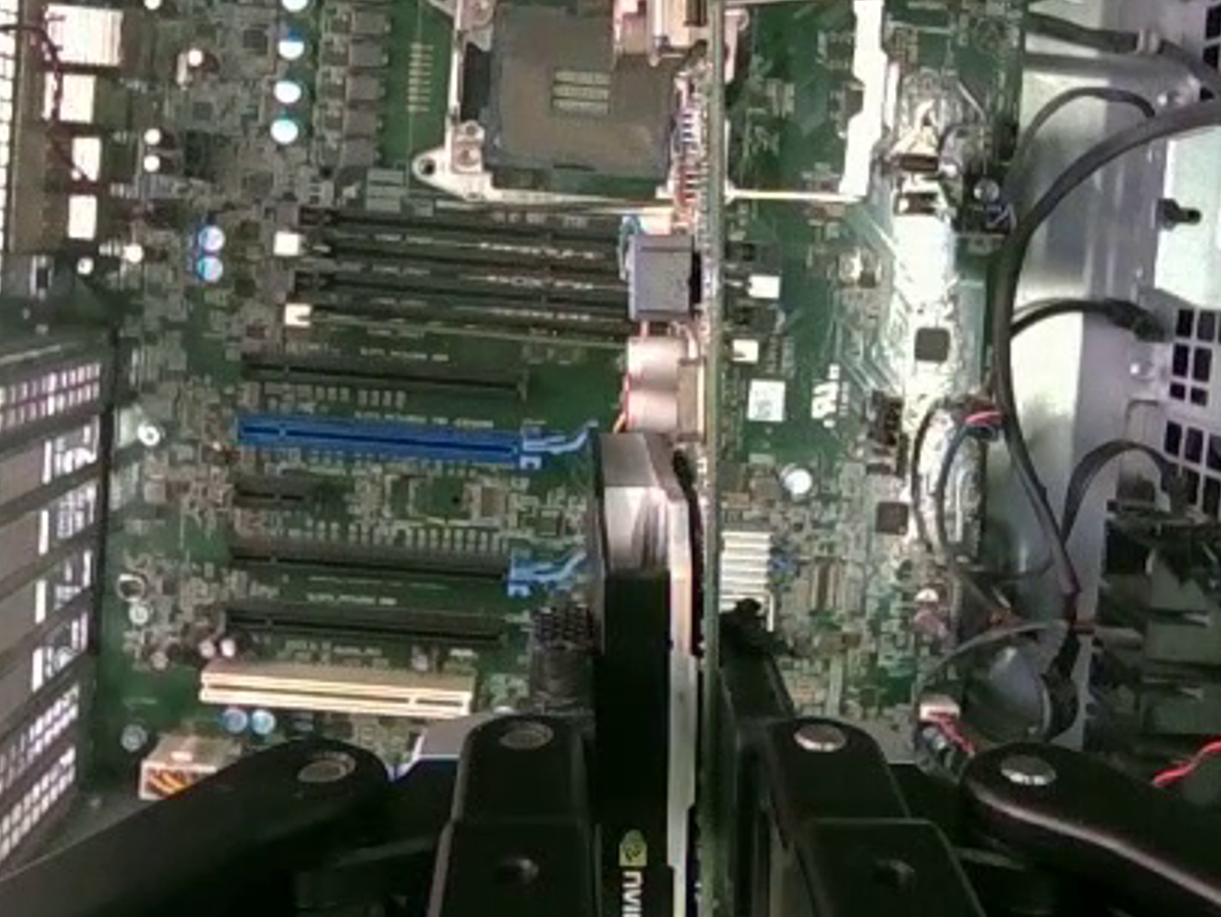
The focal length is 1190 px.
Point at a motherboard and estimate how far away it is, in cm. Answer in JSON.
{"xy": [392, 254], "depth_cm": 37.9}
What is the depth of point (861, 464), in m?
0.389
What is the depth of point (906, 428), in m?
0.389
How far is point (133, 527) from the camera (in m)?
0.383
